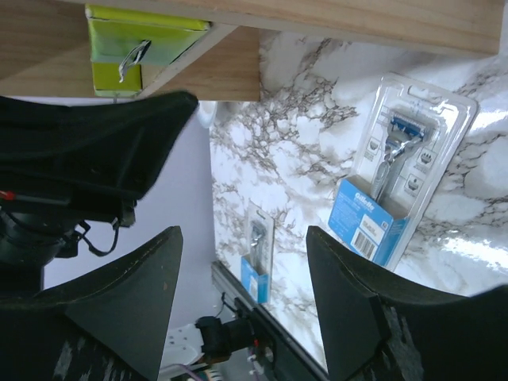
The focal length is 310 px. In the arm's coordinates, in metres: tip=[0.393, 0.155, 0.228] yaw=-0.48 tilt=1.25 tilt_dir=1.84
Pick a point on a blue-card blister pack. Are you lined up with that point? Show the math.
Blue-card blister pack: pixel (418, 122)
Spot straight below the gripper: (490, 201)
Error right in the image ≈ -0.059 m
Error up in the image ≈ 0.066 m
Image right, in the arm's axes = (cos(yaw), sin(yaw)) = (cos(-0.48), sin(-0.48)) = (0.887, -0.462)
Image up, in the arm's axes = (-sin(yaw), cos(yaw)) = (0.462, 0.887)
Move = error right × image right + error up × image up = -0.059 × (0.887, -0.462) + 0.066 × (0.462, 0.887) = (-0.022, 0.086) m
New position = tip + move = (0.393, 0.155) + (-0.022, 0.086) = (0.371, 0.241) m
Distance to move = √((-0.022)² + 0.086²) = 0.089 m
Lined up (within 0.02 m)? 0.089 ≥ 0.02, so no
